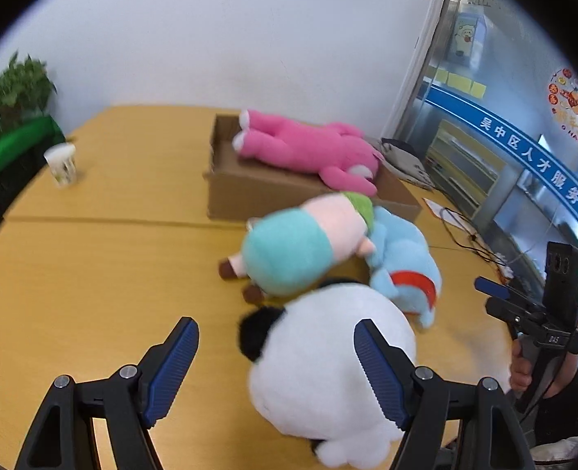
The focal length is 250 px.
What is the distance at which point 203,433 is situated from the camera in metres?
0.170

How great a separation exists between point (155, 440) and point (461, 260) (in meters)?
0.714

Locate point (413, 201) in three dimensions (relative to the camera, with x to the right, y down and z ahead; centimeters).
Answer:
(29.2, -8.2, 54.2)

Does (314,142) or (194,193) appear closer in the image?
(194,193)

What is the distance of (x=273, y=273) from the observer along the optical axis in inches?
10.58

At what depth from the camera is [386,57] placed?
887mm

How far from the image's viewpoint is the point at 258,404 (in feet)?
0.578

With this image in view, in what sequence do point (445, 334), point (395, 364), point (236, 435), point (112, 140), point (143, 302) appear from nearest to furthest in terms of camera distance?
point (395, 364)
point (236, 435)
point (143, 302)
point (445, 334)
point (112, 140)

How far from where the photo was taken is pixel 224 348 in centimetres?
24.4

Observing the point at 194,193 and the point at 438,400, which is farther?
the point at 194,193

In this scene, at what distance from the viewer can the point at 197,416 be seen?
0.593 feet

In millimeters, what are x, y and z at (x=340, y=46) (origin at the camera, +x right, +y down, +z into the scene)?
(226, -792, 831)

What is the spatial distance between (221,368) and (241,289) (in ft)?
0.352

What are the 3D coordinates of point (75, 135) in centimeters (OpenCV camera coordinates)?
(-61.8, -31.2, 50.1)

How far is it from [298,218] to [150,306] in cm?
20.2

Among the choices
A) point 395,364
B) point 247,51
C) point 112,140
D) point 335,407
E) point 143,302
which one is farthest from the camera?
point 247,51

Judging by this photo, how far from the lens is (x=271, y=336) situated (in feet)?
0.630

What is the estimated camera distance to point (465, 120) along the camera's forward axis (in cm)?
81.8

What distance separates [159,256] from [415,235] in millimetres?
386

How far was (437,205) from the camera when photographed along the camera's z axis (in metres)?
0.779

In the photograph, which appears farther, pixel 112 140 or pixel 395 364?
pixel 112 140

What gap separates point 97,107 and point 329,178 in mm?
974

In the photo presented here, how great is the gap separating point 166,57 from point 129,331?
964 mm
